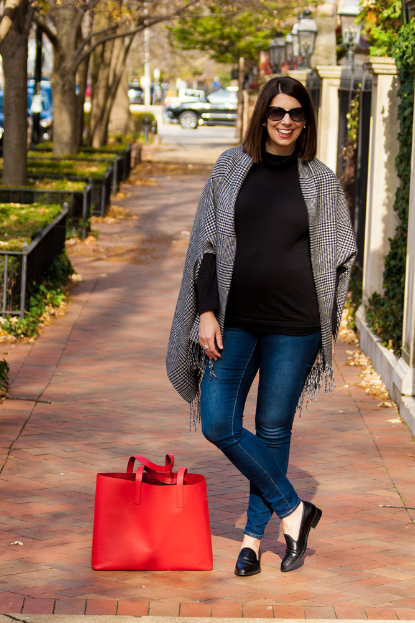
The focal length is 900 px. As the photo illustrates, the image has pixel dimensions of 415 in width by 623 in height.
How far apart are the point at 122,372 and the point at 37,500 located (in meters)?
2.81

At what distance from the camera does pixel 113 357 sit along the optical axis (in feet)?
25.3

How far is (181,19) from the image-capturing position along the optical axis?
92.7 feet

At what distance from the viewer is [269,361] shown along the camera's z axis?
3.45 m

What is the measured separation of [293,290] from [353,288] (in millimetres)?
6069

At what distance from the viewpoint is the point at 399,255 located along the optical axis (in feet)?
23.3

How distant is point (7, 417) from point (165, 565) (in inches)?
100.0

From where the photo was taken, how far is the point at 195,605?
133 inches

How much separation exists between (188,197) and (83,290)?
9256 mm

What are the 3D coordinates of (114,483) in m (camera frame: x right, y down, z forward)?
(-0.36, 0.67, 3.51)

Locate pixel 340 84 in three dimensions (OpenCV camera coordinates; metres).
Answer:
(1.57, -2.67, 10.59)

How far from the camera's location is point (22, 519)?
4215mm

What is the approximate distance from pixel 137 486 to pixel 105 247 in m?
10.1

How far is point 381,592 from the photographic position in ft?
11.6

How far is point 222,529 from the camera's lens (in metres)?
4.19

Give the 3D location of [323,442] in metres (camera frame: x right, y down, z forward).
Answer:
(0.72, 0.82, 5.62)

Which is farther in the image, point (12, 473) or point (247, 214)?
point (12, 473)

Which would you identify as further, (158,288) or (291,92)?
(158,288)

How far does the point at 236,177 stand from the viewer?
3371 mm

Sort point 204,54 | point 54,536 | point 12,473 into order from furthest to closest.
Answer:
point 204,54 → point 12,473 → point 54,536

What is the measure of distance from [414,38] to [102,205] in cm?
977

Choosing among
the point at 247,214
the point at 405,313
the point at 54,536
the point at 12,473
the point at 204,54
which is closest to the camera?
the point at 247,214
